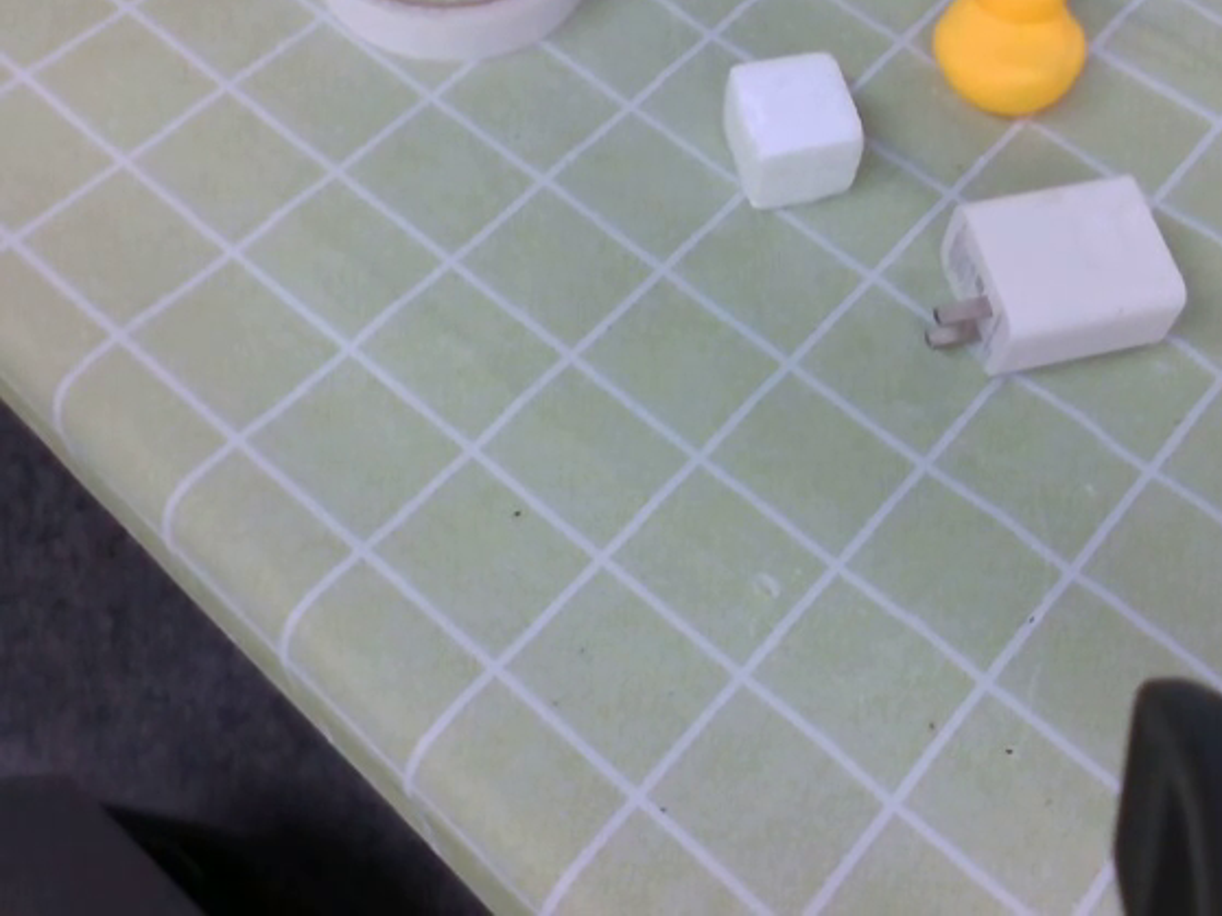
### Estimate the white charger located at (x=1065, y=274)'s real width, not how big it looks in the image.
2.4 in

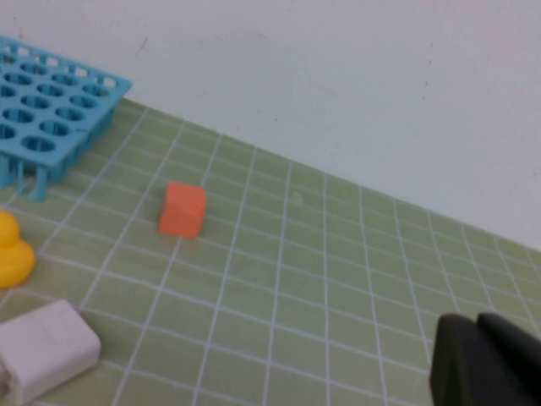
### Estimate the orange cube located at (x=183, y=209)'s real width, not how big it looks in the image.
1.5 in

